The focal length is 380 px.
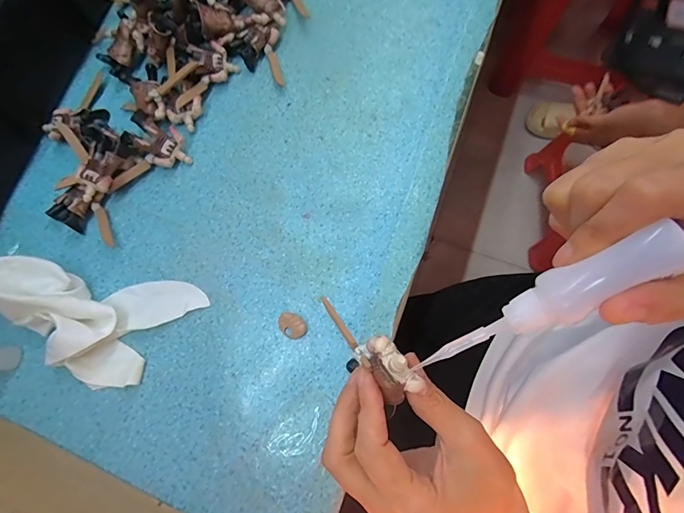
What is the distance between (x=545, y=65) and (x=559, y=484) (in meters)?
1.094

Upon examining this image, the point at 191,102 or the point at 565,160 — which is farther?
the point at 565,160

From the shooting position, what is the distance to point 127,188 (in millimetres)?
363

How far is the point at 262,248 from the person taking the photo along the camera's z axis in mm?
344

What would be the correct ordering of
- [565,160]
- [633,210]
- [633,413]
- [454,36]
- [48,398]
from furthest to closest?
[565,160]
[454,36]
[48,398]
[633,413]
[633,210]

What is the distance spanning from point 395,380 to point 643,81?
37.1 centimetres

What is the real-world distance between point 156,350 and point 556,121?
1.151 metres

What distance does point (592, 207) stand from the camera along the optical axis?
145 millimetres

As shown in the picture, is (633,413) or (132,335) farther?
(132,335)

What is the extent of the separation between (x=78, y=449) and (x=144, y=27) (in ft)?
1.249

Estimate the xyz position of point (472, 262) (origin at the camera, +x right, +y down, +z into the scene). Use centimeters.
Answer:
(36.7, 1.6, 106.9)

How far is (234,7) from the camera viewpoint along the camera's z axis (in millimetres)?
398

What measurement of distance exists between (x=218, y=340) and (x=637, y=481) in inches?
12.23

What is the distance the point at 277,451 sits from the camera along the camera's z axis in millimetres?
298

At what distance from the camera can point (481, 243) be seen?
1081 millimetres

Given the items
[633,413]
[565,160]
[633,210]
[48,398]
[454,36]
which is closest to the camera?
[633,210]

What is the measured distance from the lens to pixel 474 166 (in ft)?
3.626

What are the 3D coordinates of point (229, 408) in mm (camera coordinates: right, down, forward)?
(-91, 123, 307)

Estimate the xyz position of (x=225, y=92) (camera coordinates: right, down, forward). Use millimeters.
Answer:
(-117, -164, 385)

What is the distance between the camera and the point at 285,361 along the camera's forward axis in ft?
1.035

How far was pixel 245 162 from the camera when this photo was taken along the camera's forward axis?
366mm

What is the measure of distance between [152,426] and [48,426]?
8.6 cm

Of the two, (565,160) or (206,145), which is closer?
(206,145)
